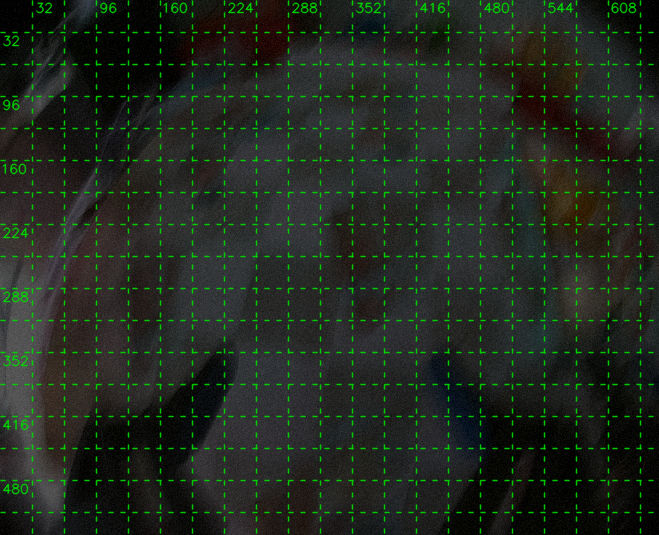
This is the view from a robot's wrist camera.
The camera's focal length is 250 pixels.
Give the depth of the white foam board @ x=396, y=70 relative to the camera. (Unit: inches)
The distance between the lens and the white foam board @ x=396, y=70 is 11.1 inches.
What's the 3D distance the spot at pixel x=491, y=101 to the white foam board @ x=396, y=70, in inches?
Measured in 3D, the distance from the spot at pixel x=491, y=101 to the white foam board @ x=396, y=70 is 6.7 inches.
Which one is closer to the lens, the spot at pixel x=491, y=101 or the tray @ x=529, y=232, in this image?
The nearer to the camera, of the spot at pixel x=491, y=101 and the tray @ x=529, y=232, is the tray @ x=529, y=232.
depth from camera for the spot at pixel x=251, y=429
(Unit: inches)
Relative to the camera, the spot at pixel x=251, y=429 sits at a depth of 5.0 inches.
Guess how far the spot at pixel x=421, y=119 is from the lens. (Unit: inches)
In this image, the depth of the spot at pixel x=421, y=119 is roughly 9.0 inches.
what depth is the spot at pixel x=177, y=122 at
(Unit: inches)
The range from the camera to the spot at pixel x=177, y=122 is 8.6 inches.
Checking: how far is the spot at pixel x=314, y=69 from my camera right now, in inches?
The distance from the camera to the spot at pixel x=314, y=69 is 12.0 inches.
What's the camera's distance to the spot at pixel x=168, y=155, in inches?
From the viewpoint of this photo, the spot at pixel x=168, y=155 is 8.2 inches away.
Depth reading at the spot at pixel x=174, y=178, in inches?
The spot at pixel x=174, y=178 is at a depth of 8.0 inches.
